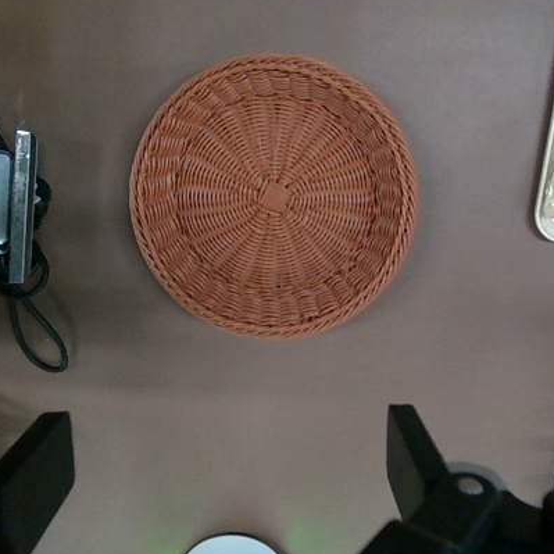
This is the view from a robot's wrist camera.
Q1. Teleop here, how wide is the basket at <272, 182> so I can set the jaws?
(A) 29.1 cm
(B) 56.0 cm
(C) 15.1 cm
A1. (A)

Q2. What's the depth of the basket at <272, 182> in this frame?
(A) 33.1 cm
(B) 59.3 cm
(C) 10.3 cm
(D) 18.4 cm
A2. (B)

